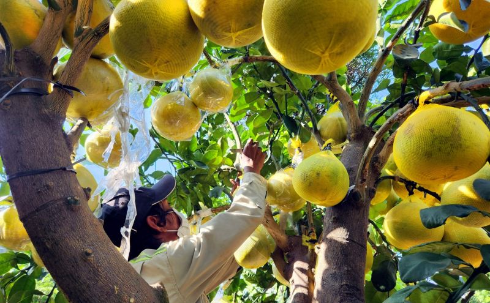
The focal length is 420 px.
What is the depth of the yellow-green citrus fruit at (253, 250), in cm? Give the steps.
Edges: (266, 231), (237, 263)
Physical size ≈ 22.3 cm
Size in the image = √((266 − 237)² + (263 − 231)²) = 43 px
Depth = focal length × physical size / size in the image = 420 × 22.3 / 43 = 217.8 cm
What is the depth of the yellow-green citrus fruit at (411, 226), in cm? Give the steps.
Edges: (383, 227), (444, 227)
Physical size ≈ 24.4 cm
Size in the image = 444 − 383 = 61 px
Depth = focal length × physical size / size in the image = 420 × 24.4 / 61 = 168.0 cm
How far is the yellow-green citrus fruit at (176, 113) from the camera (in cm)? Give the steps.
Edges: (150, 116), (201, 116)
Physical size ≈ 22.2 cm
Size in the image = 201 − 150 = 51 px
Depth = focal length × physical size / size in the image = 420 × 22.2 / 51 = 182.8 cm
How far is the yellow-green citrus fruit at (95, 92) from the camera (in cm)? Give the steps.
Edges: (106, 61), (74, 120)
Physical size ≈ 20.9 cm
Size in the image = √((106 − 74)² + (120 − 61)²) = 67 px
Depth = focal length × physical size / size in the image = 420 × 20.9 / 67 = 131.0 cm
